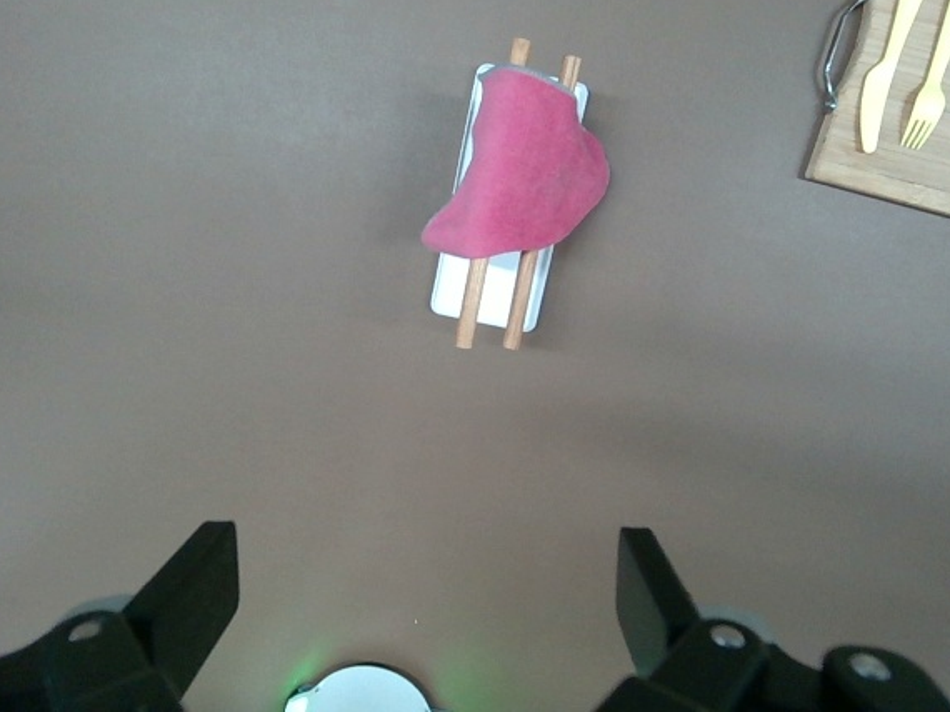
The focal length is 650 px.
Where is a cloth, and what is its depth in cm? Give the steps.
Pixel: (537, 174)
Edge pixels: (497, 254), (561, 86)
Size in pixels = √((561 − 497)² + (254 − 86)²) = 180 px
Physical size ≈ 13.7 cm
Distance = focal length × physical size / size in pixels = 650 × 13.7 / 180 = 49.5 cm
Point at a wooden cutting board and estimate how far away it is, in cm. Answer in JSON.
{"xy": [949, 177], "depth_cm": 59.8}
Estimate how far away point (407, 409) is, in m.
0.67
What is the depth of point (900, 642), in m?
0.70
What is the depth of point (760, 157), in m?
0.61
